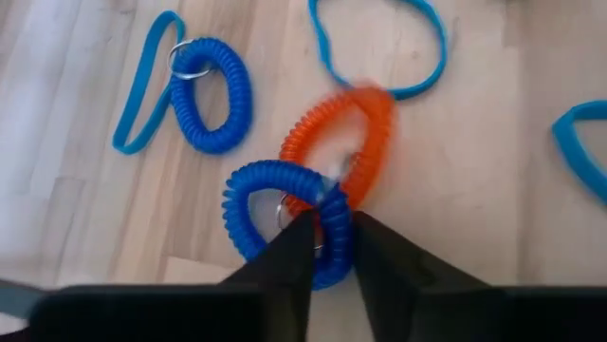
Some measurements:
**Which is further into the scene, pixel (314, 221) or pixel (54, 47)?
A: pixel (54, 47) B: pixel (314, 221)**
A

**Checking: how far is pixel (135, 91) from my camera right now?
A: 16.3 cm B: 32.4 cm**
A

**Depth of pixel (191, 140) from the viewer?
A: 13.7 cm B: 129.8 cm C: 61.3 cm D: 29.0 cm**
A

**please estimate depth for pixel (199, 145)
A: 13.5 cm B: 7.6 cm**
A

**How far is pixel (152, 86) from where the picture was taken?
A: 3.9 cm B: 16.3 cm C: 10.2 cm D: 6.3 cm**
B

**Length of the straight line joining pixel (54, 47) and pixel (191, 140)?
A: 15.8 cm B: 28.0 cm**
A

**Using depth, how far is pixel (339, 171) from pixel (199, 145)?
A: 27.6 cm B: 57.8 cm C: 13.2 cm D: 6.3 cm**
D

